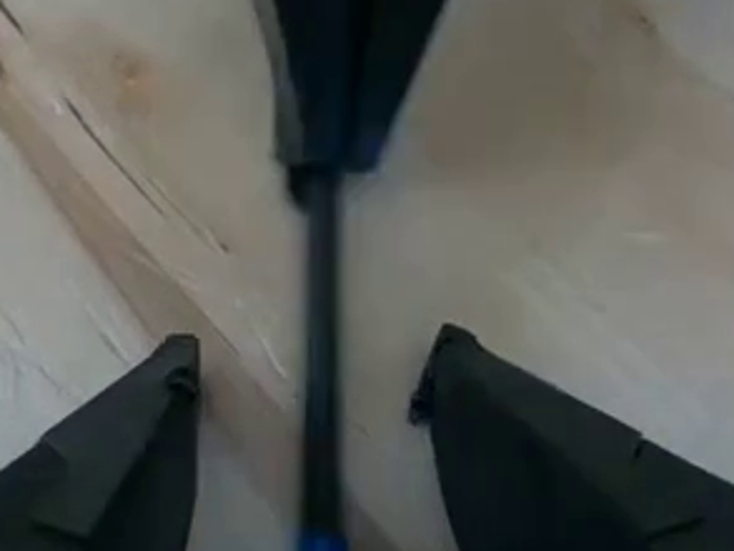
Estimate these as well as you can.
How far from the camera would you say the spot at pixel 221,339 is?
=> 4.0 inches
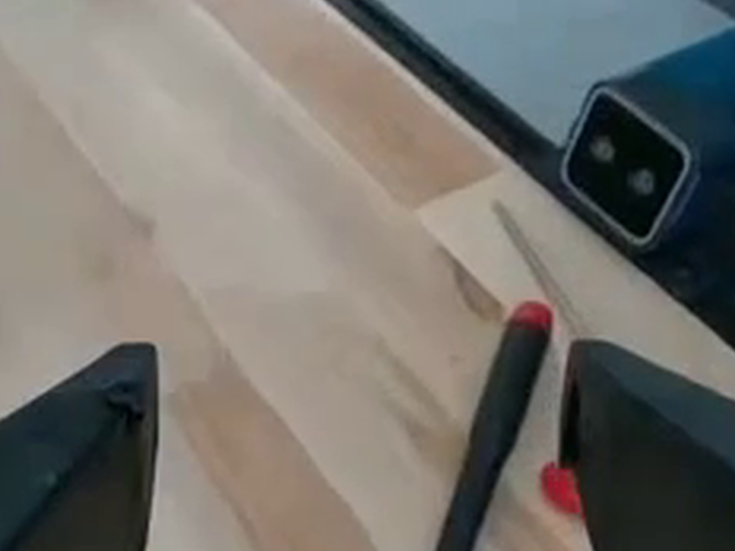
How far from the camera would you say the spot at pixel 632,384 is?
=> 3.8 inches
